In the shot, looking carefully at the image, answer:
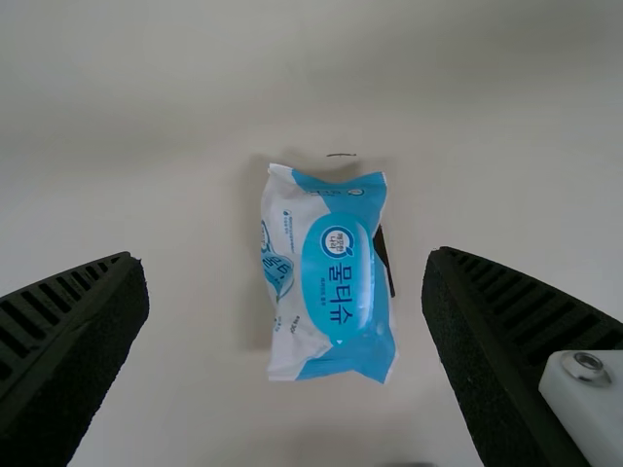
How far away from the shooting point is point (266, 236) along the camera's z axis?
0.246 metres

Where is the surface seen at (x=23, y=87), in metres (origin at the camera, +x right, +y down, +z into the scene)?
(-0.198, -0.097, 0.259)

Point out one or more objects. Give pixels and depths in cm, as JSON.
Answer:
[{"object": "blue-and-white wet wipes pack", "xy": [336, 282], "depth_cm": 22.5}]

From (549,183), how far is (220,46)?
28.6cm

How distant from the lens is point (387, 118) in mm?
297

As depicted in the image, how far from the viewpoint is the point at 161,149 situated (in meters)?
0.271

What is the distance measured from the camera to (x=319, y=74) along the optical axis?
0.290 meters

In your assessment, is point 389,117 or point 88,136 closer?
point 88,136

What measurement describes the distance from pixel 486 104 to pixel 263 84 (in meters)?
0.182

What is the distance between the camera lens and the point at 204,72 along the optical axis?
0.278 meters

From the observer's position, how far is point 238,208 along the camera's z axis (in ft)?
0.910

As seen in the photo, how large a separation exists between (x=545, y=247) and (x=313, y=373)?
0.713 feet

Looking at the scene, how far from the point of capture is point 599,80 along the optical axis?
0.325 metres

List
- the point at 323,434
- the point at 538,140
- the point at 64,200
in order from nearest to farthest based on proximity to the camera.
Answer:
1. the point at 64,200
2. the point at 323,434
3. the point at 538,140

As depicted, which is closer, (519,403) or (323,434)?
(519,403)

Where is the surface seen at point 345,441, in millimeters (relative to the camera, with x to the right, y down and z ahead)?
(25, 160, 283)

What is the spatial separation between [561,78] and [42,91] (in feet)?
1.329

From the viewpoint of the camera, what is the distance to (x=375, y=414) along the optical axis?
0.287m
